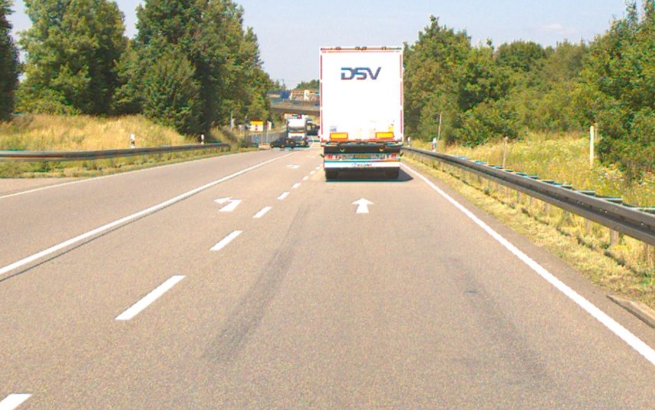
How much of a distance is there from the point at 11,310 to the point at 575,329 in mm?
4709

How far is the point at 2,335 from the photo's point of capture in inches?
375

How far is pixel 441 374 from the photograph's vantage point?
25.9 ft

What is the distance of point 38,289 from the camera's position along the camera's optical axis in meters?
12.0

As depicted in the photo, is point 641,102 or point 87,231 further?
point 641,102

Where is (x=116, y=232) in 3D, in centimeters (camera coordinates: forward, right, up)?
(1846, -310, -38)

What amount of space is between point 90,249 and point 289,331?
7130mm

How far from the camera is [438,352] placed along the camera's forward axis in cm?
871

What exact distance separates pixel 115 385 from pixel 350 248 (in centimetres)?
895

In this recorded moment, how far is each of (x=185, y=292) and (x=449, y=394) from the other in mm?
5017

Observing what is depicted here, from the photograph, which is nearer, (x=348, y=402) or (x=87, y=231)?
(x=348, y=402)

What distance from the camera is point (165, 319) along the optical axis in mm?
10159

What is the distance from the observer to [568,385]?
7.47 meters

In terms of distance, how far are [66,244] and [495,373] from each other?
9791 millimetres

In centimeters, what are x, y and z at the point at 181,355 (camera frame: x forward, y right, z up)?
(859, -99, -97)

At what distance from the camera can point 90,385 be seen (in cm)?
759

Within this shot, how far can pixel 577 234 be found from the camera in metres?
17.4

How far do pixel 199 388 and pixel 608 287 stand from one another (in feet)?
19.5

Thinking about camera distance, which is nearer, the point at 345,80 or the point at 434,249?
the point at 434,249

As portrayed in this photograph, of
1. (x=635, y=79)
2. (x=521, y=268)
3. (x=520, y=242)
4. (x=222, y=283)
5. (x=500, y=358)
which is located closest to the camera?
(x=500, y=358)

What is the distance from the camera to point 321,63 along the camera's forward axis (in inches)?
1466

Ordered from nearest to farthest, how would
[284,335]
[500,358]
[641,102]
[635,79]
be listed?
[500,358]
[284,335]
[635,79]
[641,102]

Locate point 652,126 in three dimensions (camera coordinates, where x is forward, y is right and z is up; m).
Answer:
(27.23, 7.24, 1.66)
